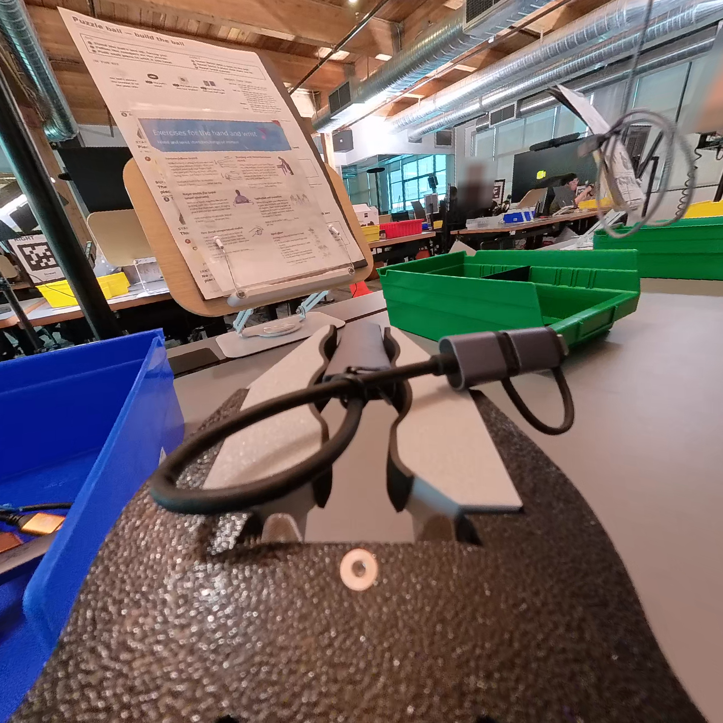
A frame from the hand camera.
Seen from the camera, the blue bin at (78, 422) lies at a depth of 291 millimetres.
Seen from the camera, point (623, 456) lies at a depth of 217 millimetres.
Measured in 3D, the distance from the wooden document stand at (160, 245) to the grey counter at (645, 450) is 544 millimetres.
Looking through the camera, the wooden document stand at (160, 245) is about 395 millimetres away.
